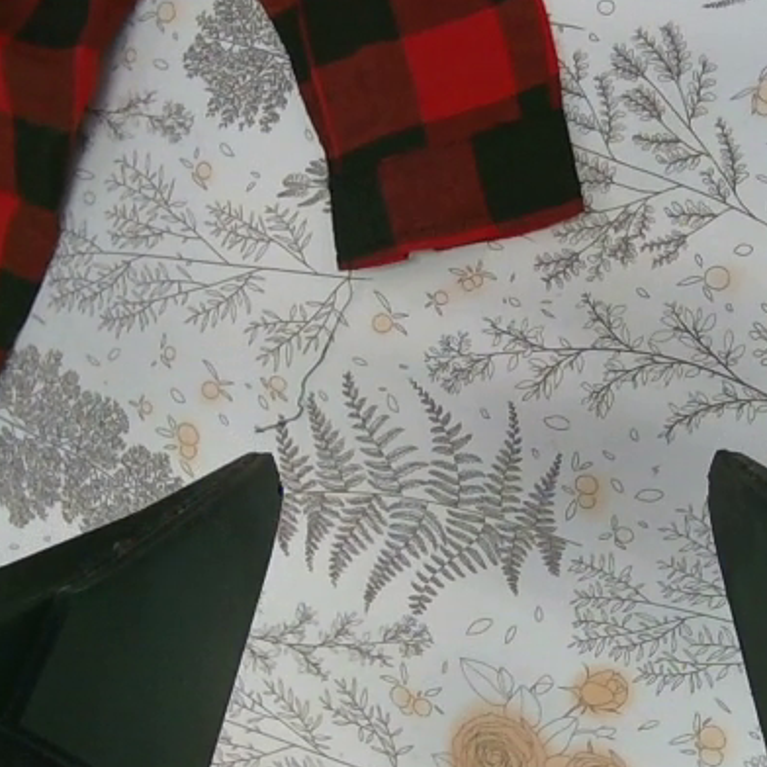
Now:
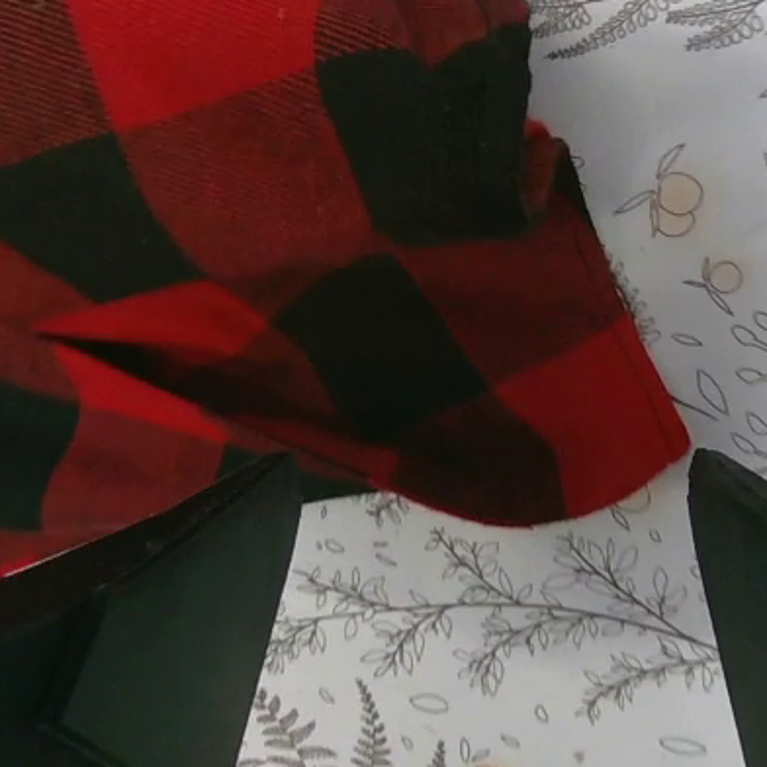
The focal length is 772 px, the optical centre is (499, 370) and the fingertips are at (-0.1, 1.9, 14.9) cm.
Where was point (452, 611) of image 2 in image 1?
[586, 353]
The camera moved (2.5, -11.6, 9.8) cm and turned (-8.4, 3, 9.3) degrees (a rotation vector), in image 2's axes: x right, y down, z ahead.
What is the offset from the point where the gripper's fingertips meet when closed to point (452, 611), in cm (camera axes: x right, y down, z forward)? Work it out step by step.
In image 1: (586, 353)
Lens distortion: small
Corrected for the turn = (586, 353) rotated by (8.4, -3, -9.3) degrees = (533, 229)
Shift in y = 229 - 611 = -382 px
Pixels from centre = 229 - 370 = -141 px
Depth = (focal length · move down - pixels from centre · move ahead) / shift = (772 · (-11.6) - (-141) · 9.8) / (-382) = (-8955.2 - (-1381.8)) / (-382) = -7573.4 / (-382) = 19.8 cm
Right of the camera = (x - centre x) · depth / focal length = (452 - 499) · 19.8 / 772 = -1.2 cm
Down from the camera = (y - centre y) · depth / focal length = (611 - 370) · 19.8 / 772 = 6.2 cm
Offset = (right, down, depth) - fingertips = (-1.2, 6.2, 19.8) - (-0.1, 1.9, 14.9) = (-1.1, 4.3, 4.9) cm
Between the fingers? no
